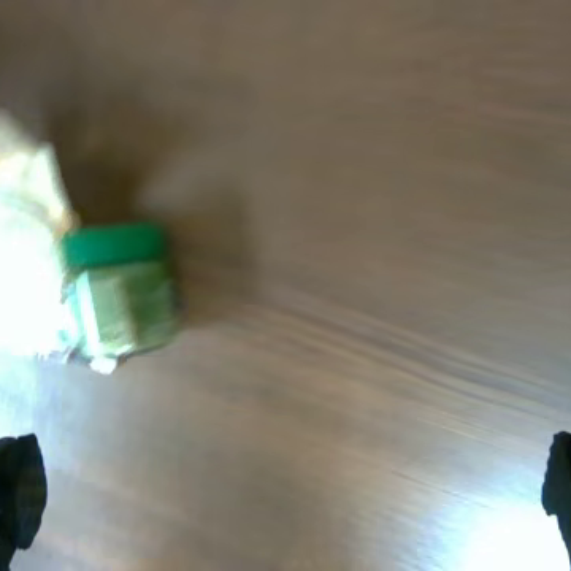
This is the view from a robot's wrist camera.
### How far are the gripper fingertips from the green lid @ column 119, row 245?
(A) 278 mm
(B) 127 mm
A

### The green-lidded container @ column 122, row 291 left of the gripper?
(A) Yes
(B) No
A

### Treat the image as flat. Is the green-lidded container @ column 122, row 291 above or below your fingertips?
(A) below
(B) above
B

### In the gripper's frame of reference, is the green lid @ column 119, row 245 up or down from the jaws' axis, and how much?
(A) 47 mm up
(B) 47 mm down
B

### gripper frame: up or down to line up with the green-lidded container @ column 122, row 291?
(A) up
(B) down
B

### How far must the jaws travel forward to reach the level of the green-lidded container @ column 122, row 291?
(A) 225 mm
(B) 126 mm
A

